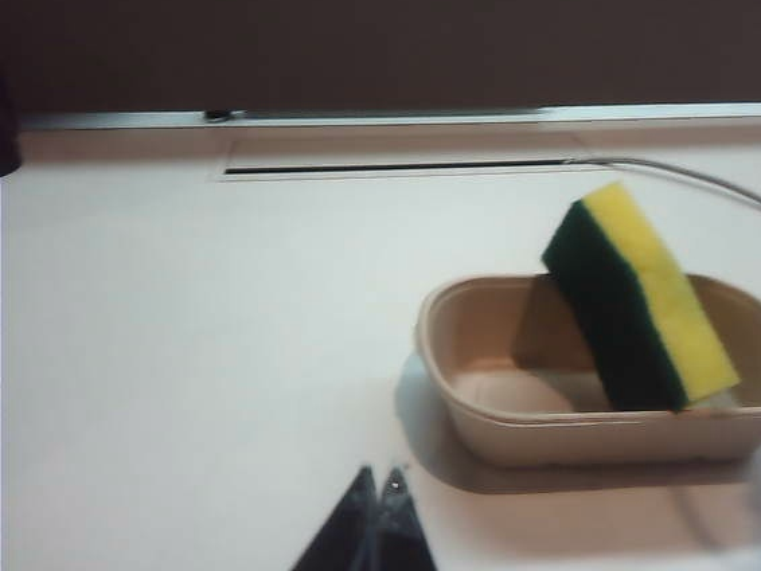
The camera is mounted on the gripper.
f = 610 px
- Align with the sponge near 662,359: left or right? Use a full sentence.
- Compared with the jaws, the sponge near 662,359 is off to the right.
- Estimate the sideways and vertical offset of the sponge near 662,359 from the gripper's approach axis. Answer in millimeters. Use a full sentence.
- To center the sponge near 662,359 on the tool axis, the gripper moves 101mm right and 86mm down.
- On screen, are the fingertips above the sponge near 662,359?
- No.
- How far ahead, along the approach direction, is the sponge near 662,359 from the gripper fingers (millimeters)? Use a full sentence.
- Along where the gripper points, the separation between its tips and the sponge near 662,359 is 140mm.
